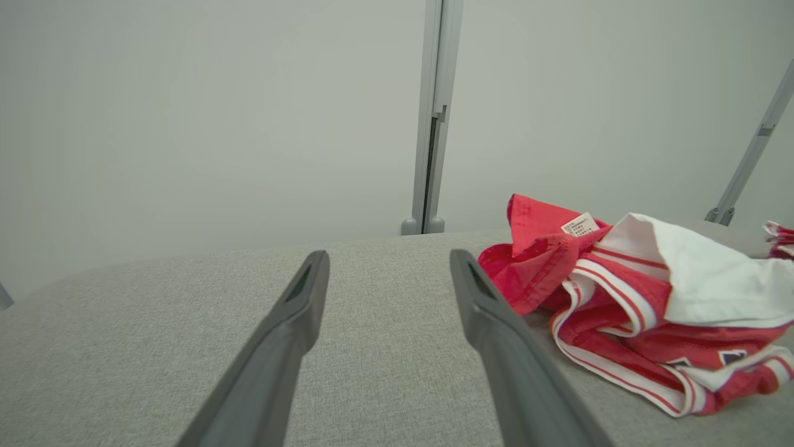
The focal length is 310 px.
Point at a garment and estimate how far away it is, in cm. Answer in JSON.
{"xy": [633, 298], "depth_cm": 19.5}
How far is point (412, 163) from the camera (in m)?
0.702
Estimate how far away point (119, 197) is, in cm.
59.9
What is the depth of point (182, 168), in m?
0.602
